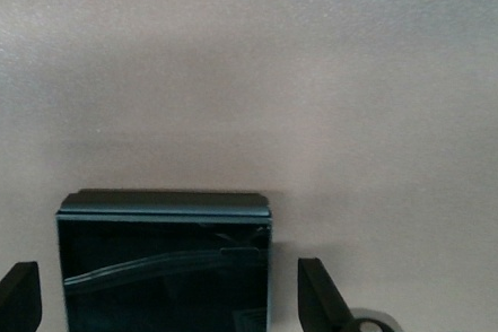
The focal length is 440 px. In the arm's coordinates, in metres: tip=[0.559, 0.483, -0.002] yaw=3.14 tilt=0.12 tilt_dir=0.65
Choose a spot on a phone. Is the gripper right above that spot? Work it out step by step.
Phone: at (164, 289)
Where the gripper would land: (169, 268)
Gap right in the picture ≈ 0.001 m
Gap up in the picture ≈ 0.004 m
Picture right, in the arm's axes = (cos(yaw), sin(yaw)) = (cos(3.14), sin(3.14)) = (-1.000, 0.002)
Picture up, in the arm's axes = (-sin(yaw), cos(yaw)) = (-0.002, -1.000)
Move = gap right × picture right + gap up × picture up = 0.001 × (-1.000, 0.002) + 0.004 × (-0.002, -1.000) = (-0.001, -0.004) m
Goal = tip + move = (0.559, 0.483) + (-0.001, -0.004) = (0.558, 0.479) m
Distance to move = √((-0.001)² + (-0.004)²) = 0.004 m
Lined up (within 0.02 m)? 0.004 < 0.02, so yes
